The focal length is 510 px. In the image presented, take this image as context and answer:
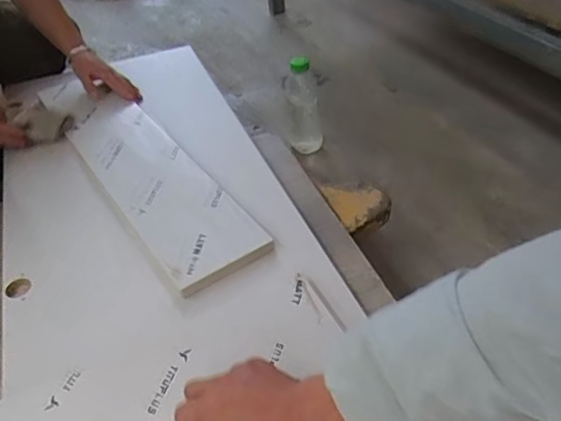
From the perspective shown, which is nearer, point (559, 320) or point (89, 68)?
point (559, 320)

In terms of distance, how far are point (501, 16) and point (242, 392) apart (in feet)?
2.624

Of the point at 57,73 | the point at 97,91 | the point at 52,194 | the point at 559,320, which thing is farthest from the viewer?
the point at 57,73

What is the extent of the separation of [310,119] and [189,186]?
0.395 meters

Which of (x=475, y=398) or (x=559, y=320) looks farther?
(x=475, y=398)

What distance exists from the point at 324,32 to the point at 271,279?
115.1 cm

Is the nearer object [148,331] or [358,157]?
[148,331]

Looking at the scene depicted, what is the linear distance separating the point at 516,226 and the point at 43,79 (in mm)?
1008

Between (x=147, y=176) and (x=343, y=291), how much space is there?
371 millimetres

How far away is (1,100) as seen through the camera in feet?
3.081

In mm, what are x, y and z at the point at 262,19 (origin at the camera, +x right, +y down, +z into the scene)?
(-57, -608, 1631)

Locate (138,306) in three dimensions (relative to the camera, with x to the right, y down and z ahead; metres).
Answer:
(-0.184, 0.124, 0.662)

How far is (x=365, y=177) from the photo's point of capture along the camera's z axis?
1.114m

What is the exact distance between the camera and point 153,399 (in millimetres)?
555

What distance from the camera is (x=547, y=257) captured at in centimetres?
32.6

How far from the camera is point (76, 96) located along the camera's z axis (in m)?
1.055

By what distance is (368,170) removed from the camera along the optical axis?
110.9cm

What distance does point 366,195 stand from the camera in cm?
86.5

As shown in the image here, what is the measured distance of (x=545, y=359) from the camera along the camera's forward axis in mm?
311

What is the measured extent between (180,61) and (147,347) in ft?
2.496

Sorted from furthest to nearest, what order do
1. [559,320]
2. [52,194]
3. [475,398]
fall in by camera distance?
[52,194] → [475,398] → [559,320]

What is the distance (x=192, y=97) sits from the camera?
1.063m

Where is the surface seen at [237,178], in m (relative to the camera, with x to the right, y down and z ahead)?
(-0.070, -0.051, 0.824)
